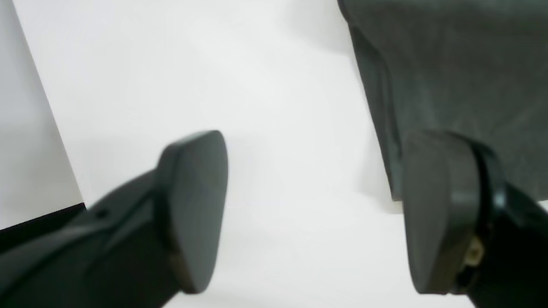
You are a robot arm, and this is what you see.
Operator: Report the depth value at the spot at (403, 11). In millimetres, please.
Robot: approx. 185 millimetres
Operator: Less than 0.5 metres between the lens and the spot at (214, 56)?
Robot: yes
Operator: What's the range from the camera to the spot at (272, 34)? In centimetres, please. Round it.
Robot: approx. 23 centimetres
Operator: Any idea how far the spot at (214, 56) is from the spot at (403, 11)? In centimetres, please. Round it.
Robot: approx. 13 centimetres
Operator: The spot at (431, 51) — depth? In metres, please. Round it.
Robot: approx. 0.18 metres
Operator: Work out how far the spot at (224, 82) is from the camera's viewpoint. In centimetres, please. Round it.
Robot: approx. 26 centimetres
